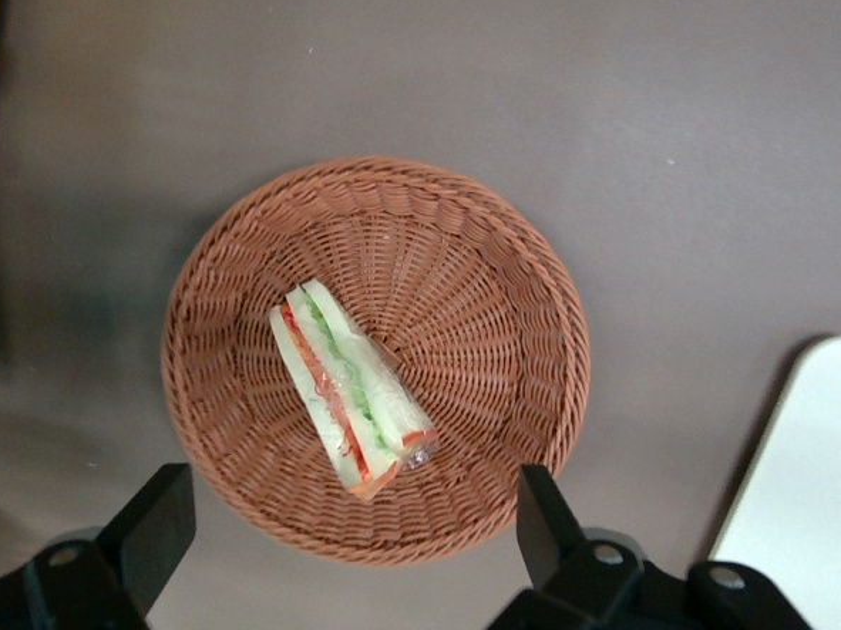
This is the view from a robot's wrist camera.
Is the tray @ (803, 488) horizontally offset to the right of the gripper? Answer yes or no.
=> Yes
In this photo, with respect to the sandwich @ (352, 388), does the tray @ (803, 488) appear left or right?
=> Right
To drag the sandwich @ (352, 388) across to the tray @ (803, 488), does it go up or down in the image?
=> Down
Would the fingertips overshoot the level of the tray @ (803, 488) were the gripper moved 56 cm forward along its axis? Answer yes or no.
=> Yes
